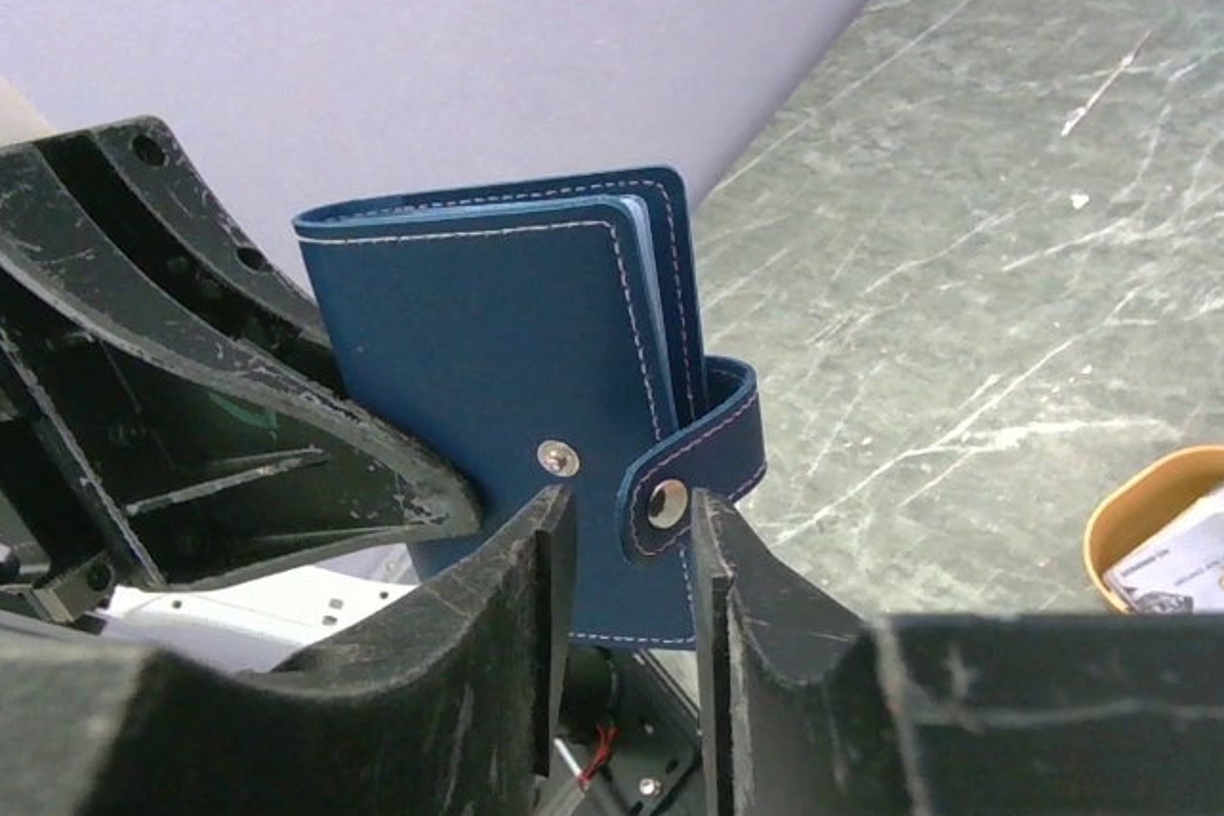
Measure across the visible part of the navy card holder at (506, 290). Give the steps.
Actual size ≈ 10.3 cm
Edge pixels: (487, 187), (637, 646)
Size in pixels = √((637 - 487)² + (646 - 187)²) = 483 px
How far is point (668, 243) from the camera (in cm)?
15.0
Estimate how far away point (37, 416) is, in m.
0.17
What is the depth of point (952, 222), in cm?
61.9
